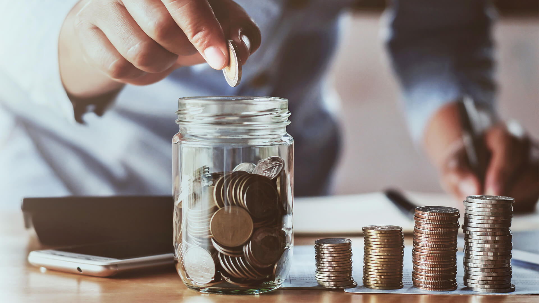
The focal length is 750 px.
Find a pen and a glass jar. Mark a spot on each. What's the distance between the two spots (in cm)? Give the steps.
Pen: at (473, 138), depth ≈ 59.2 cm
Glass jar: at (232, 193), depth ≈ 36.1 cm
Difference across the image ≈ 18.1 cm
Depth difference = 59.2 − 36.1 = 23.1 cm
Distance = √(difference across the image² + depth difference²) = √(18.1² + 23.1²) = 29.3 cm
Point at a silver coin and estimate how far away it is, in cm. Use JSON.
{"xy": [493, 290], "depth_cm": 37.1}
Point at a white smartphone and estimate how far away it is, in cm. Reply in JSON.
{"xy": [104, 257], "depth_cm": 41.5}
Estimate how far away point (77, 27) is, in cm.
52.5
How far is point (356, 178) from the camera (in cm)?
58.5
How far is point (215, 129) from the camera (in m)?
0.377
